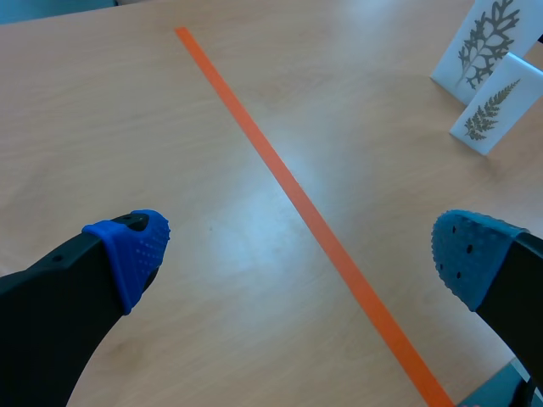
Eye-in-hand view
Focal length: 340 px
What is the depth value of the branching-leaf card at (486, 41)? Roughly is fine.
The range from the camera to the branching-leaf card at (486, 41) is 0.43 meters.
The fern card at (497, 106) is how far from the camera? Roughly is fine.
The estimated depth of the fern card at (497, 106) from the camera is 0.39 meters.
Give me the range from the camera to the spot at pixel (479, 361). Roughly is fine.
The camera is separated from the spot at pixel (479, 361) by 0.30 meters.
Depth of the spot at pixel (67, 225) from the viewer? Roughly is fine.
The camera depth at the spot at pixel (67, 225) is 0.33 meters.
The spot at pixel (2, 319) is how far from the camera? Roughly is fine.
The camera depth at the spot at pixel (2, 319) is 0.06 meters.
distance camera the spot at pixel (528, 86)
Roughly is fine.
In this image, the depth of the spot at pixel (528, 86) is roughly 0.36 meters.
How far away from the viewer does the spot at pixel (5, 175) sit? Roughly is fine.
The z-distance from the camera to the spot at pixel (5, 175) is 0.35 meters.
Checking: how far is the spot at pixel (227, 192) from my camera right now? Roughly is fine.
Seen from the camera, the spot at pixel (227, 192) lies at a depth of 0.37 meters.
